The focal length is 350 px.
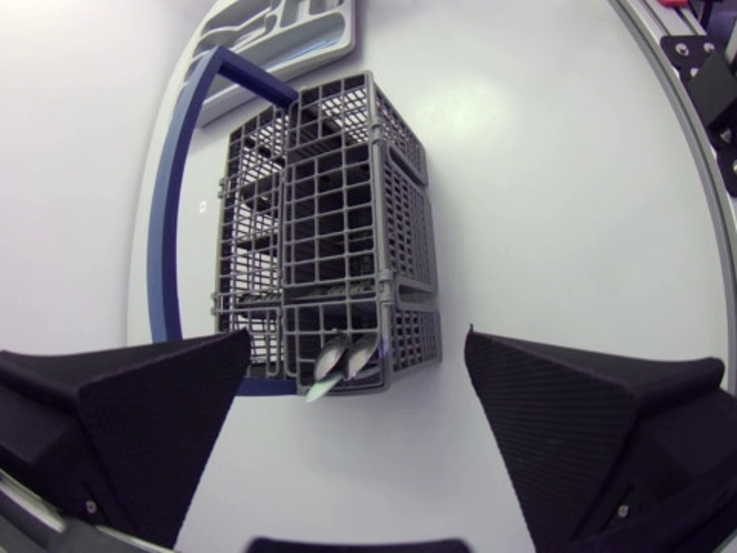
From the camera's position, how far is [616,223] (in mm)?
233

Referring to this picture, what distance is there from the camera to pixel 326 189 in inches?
8.93

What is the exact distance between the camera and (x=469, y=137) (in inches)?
11.94

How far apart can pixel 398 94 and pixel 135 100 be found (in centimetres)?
67.2

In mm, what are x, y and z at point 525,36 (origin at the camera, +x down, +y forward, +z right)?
(-254, 281, 174)

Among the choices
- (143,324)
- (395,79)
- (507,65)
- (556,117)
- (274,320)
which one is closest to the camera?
(274,320)

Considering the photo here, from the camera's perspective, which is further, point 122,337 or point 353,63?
point 122,337

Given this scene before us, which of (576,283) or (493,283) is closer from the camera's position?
(576,283)

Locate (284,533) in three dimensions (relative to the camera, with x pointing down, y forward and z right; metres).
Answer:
(0.324, 0.339, -0.100)

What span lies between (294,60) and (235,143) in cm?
19.0

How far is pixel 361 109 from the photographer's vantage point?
22.2 cm

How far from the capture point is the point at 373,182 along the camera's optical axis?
0.675ft

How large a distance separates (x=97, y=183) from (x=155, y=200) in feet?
1.992

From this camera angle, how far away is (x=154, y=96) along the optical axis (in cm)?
65.5

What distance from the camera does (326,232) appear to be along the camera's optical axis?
22.4 cm

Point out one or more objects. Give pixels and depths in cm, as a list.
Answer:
- basket (327, 201): 22.6 cm

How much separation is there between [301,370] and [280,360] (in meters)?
0.017

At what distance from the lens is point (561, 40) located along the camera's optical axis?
26.1 cm
